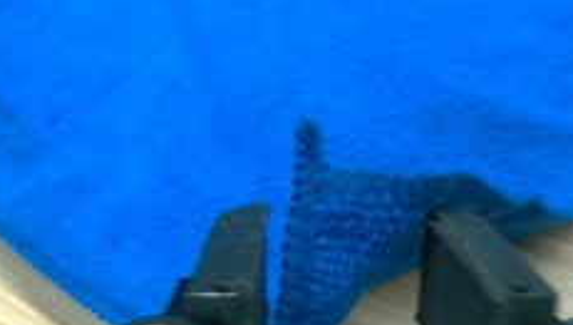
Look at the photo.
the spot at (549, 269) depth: 14.7 centimeters
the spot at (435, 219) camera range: 9.5 centimeters
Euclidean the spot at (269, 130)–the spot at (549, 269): 9.6 centimeters
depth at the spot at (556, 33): 19.6 centimeters
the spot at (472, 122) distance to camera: 17.6 centimeters
